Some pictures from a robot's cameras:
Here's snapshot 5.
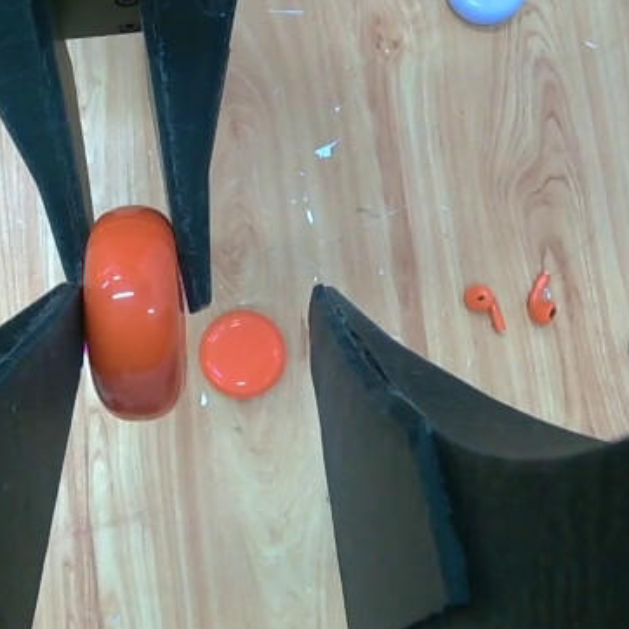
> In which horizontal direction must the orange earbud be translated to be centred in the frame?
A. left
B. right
A. left
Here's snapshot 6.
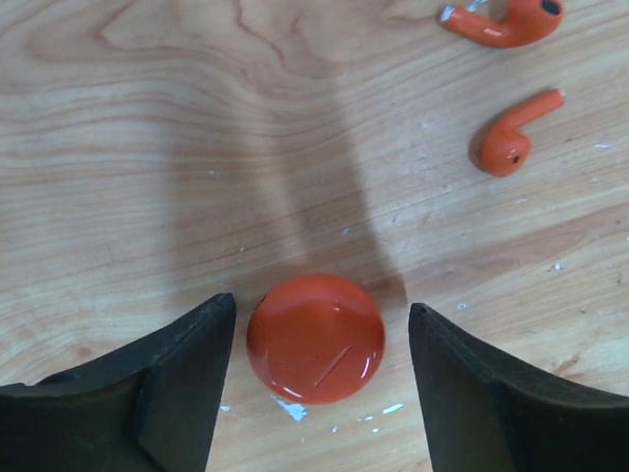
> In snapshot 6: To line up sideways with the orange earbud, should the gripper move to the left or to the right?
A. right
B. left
A. right
